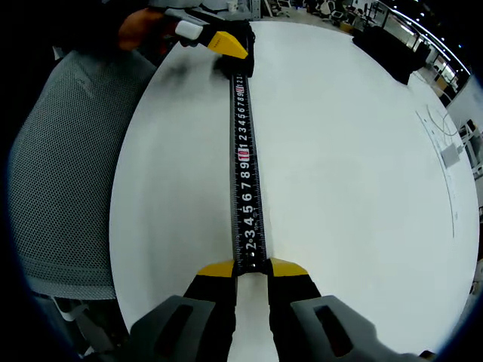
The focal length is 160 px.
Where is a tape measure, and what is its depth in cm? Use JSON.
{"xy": [247, 211], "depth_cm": 12.7}
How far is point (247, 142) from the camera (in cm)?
14.9
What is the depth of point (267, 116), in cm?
17.0
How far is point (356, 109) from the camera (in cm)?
17.1
